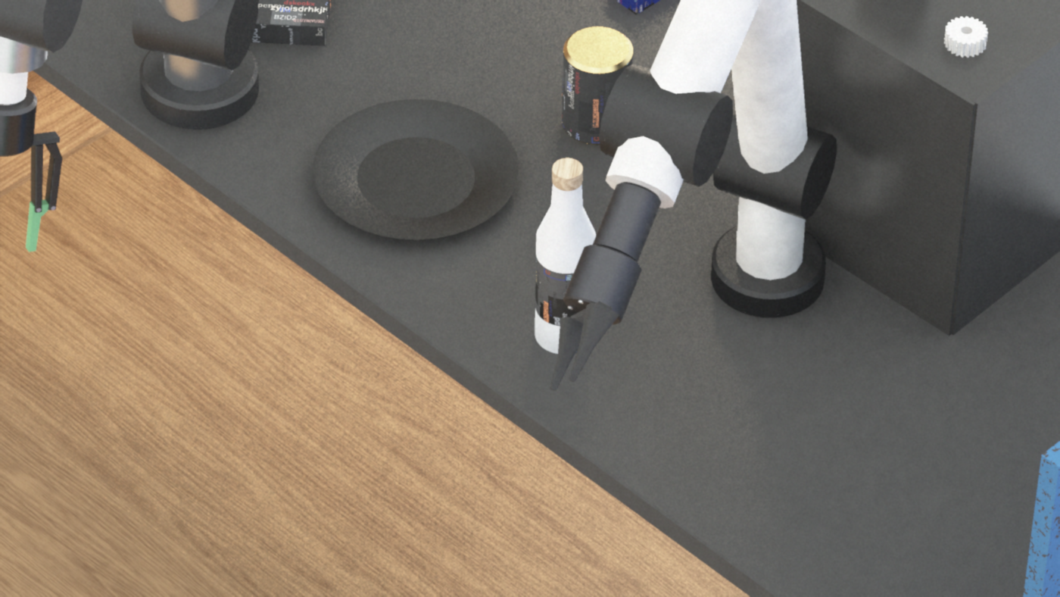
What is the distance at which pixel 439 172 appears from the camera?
481.9 cm

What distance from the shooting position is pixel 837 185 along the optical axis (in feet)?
15.286

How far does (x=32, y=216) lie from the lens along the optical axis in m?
4.414

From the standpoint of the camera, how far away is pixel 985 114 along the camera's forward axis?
4457 millimetres

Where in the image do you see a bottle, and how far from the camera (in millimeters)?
(559, 250), 4533 millimeters

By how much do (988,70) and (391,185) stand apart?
2.274ft

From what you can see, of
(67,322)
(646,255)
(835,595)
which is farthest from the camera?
(67,322)

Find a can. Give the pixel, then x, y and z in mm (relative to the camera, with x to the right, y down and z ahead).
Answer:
(590, 78), at (64, -232, 4787)

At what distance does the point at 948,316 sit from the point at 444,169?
0.571 m

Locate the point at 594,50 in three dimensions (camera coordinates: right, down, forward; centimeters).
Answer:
(6.8, -26.2, 480.1)

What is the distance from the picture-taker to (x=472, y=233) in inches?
187.32

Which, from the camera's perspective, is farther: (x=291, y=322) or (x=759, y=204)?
(x=291, y=322)

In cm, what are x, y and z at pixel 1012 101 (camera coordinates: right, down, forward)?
(47.7, -19.4, 448.8)

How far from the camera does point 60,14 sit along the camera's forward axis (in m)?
4.252

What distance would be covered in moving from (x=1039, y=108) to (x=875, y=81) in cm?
16.8

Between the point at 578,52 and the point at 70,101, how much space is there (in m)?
1.391

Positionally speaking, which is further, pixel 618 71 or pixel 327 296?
pixel 327 296

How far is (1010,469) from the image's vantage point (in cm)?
452.3

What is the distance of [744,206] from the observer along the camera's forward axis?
15.141ft
